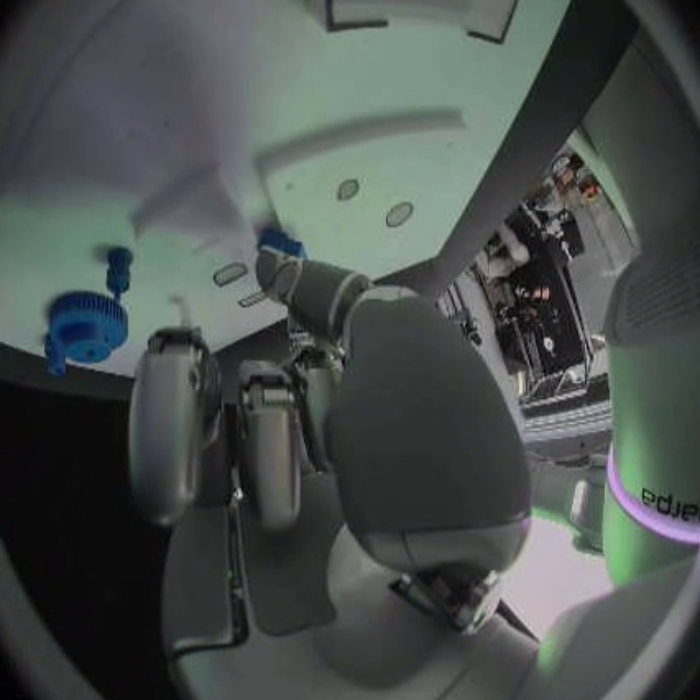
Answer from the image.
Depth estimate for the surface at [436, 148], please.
About 10.0 cm.
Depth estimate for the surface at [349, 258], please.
About 17.7 cm.
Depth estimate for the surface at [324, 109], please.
About 7.1 cm.
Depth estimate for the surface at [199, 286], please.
About 12.4 cm.
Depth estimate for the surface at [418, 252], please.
About 22.0 cm.
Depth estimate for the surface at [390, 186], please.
About 11.8 cm.
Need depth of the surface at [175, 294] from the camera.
About 12.3 cm.
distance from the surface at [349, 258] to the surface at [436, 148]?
About 9.6 cm.
